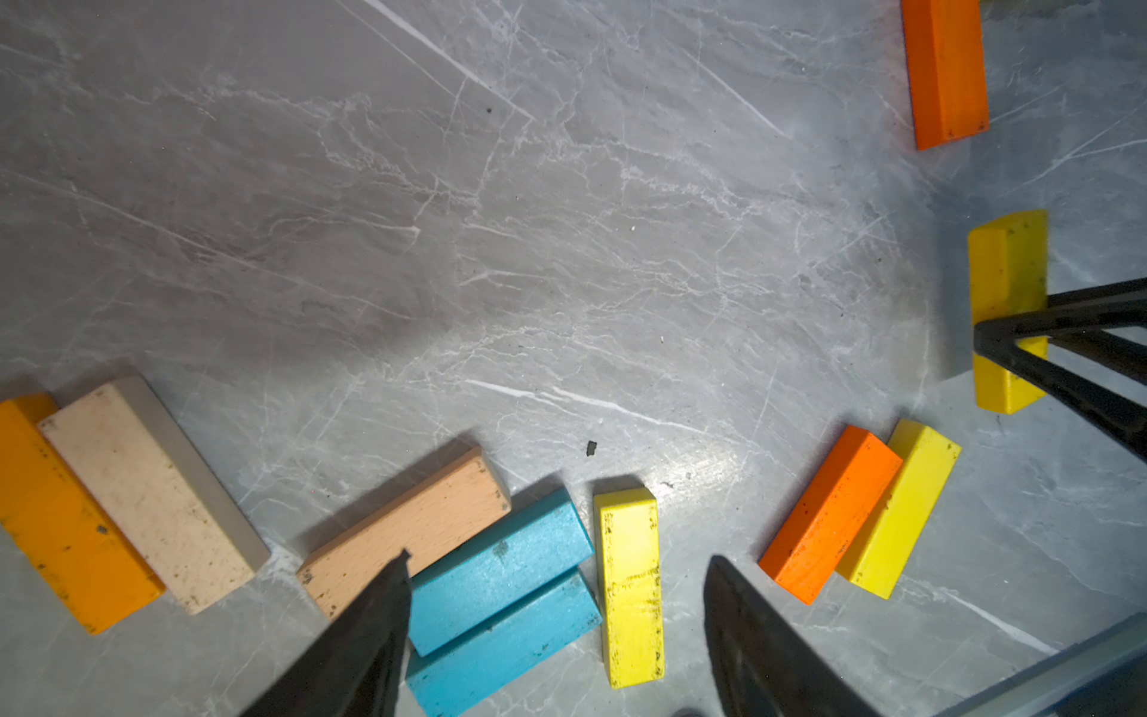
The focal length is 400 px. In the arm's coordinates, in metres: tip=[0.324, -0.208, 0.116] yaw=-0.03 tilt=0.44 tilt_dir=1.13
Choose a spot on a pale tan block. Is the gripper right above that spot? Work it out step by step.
Pale tan block: pixel (129, 454)
Spot straight below the gripper: (523, 449)
Error right in the picture: about -0.151 m
Error up in the picture: about 0.011 m
Picture right, in the arm's axes = (cos(yaw), sin(yaw)) = (cos(-0.03), sin(-0.03)) = (1.000, -0.030)
Picture up, in the arm's axes = (-sin(yaw), cos(yaw)) = (0.030, 1.000)
Move = error right * picture right + error up * picture up = -0.151 * (1.000, -0.030) + 0.011 * (0.030, 1.000) = (-0.151, 0.016) m
Goal = tip + move = (0.324, -0.208) + (-0.151, 0.016) = (0.173, -0.192) m
Length of the move = sqrt((-0.151)^2 + 0.016^2) = 0.152 m
Lined up (within 0.02 m)? 0.152 >= 0.02, so no
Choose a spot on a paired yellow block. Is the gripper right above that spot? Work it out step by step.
Paired yellow block: pixel (1009, 242)
Spot straight below the gripper: (523, 449)
Error right in the picture: about 0.221 m
Error up in the picture: about 0.090 m
Picture right, in the arm's axes = (cos(yaw), sin(yaw)) = (cos(-0.03), sin(-0.03)) = (1.000, -0.030)
Picture up, in the arm's axes = (-sin(yaw), cos(yaw)) = (0.030, 1.000)
Move = error right * picture right + error up * picture up = 0.221 * (1.000, -0.030) + 0.090 * (0.030, 1.000) = (0.224, 0.083) m
Goal = tip + move = (0.324, -0.208) + (0.224, 0.083) = (0.548, -0.125) m
Length of the move = sqrt(0.224^2 + 0.083^2) = 0.239 m
Lined up (within 0.02 m)? 0.239 >= 0.02, so no
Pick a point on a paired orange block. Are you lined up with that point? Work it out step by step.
Paired orange block: pixel (862, 464)
Spot straight below the gripper: (523, 449)
Error right in the picture: about 0.178 m
Error up in the picture: about -0.015 m
Picture right, in the arm's axes = (cos(yaw), sin(yaw)) = (cos(-0.03), sin(-0.03)) = (1.000, -0.030)
Picture up, in the arm's axes = (-sin(yaw), cos(yaw)) = (0.030, 1.000)
Move = error right * picture right + error up * picture up = 0.178 * (1.000, -0.030) + (-0.015) * (0.030, 1.000) = (0.178, -0.020) m
Goal = tip + move = (0.324, -0.208) + (0.178, -0.020) = (0.502, -0.228) m
Length of the move = sqrt(0.178^2 + (-0.020)^2) = 0.179 m
Lined up (within 0.02 m)? 0.179 >= 0.02, so no
